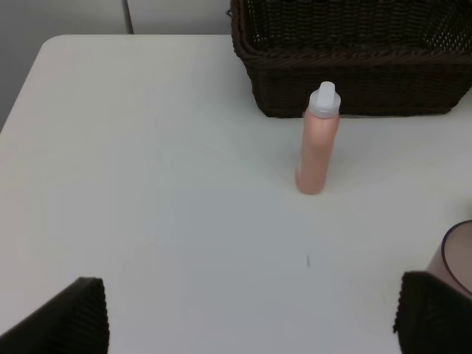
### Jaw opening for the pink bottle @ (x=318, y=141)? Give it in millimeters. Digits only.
29

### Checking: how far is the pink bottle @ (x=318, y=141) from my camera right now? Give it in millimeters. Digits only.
408

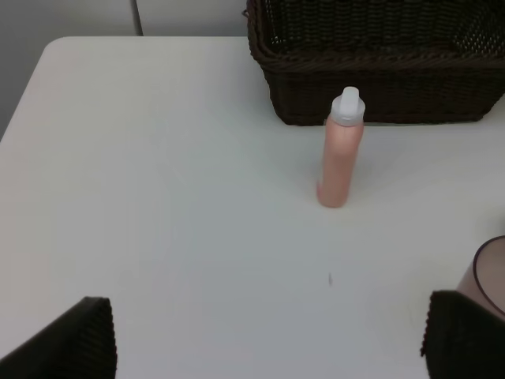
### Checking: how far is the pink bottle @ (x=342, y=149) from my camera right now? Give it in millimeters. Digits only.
406

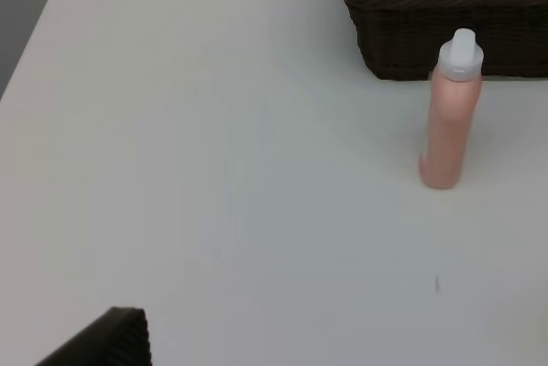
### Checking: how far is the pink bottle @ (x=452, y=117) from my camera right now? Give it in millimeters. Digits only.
411

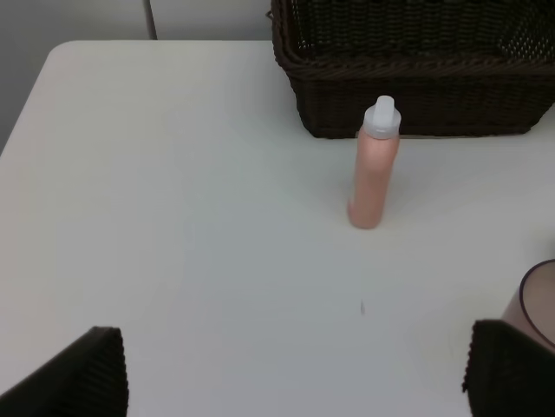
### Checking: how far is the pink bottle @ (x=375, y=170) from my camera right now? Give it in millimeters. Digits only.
411

